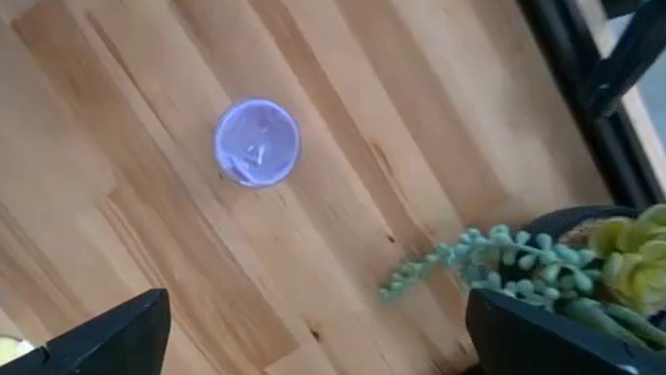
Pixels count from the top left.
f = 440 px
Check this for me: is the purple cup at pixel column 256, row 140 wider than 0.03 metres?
Yes.
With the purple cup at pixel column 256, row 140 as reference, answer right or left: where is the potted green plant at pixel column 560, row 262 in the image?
Right.
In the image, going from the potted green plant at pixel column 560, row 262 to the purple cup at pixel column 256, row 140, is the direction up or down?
Up.
